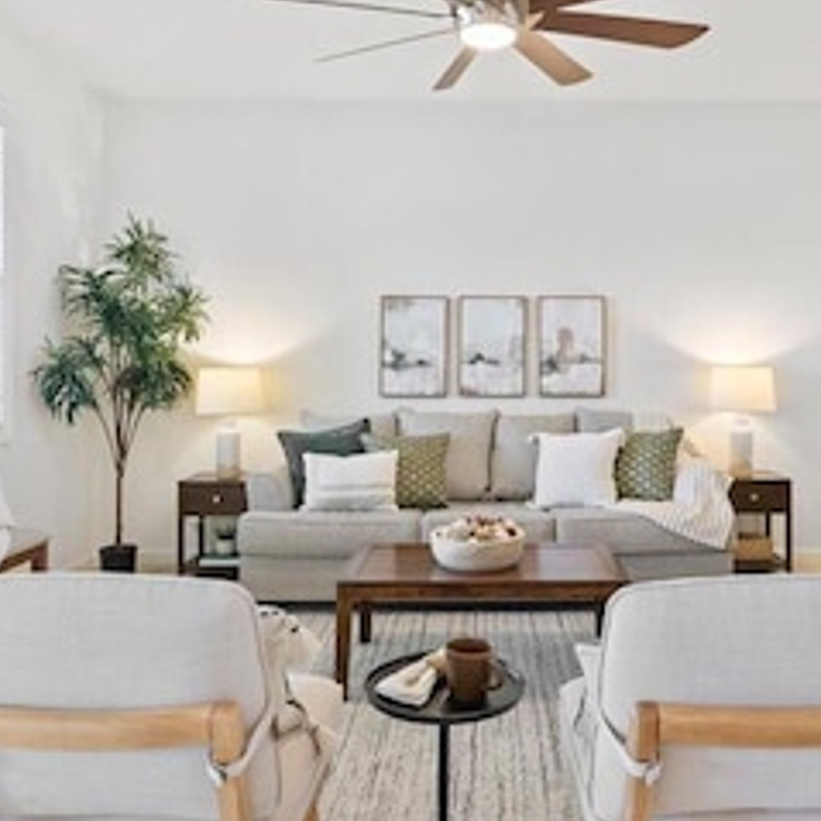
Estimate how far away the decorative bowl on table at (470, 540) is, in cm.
344.7
